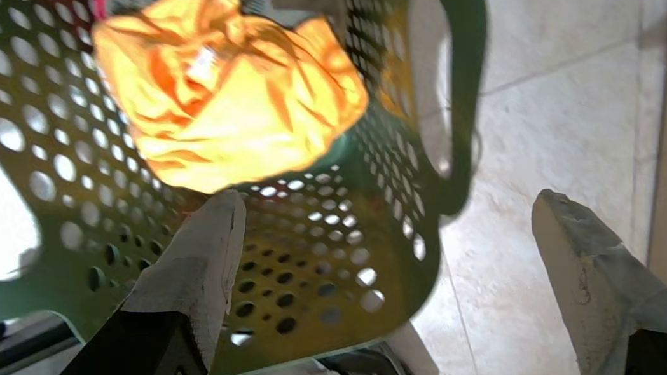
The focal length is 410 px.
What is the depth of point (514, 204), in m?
0.689
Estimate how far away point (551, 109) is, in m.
0.609
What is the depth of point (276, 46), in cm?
34.9
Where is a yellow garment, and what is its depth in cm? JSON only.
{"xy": [240, 93], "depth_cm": 34.0}
